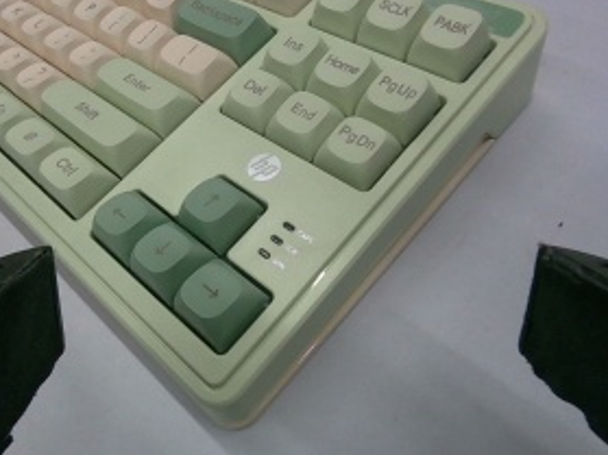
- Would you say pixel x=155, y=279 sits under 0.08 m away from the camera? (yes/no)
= no
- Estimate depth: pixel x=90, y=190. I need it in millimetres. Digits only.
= 138
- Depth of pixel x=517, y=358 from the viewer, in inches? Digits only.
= 5.0
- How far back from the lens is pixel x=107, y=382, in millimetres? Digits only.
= 130
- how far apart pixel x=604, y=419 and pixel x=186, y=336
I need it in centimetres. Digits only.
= 8.3
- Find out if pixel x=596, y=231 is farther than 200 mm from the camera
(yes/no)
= no
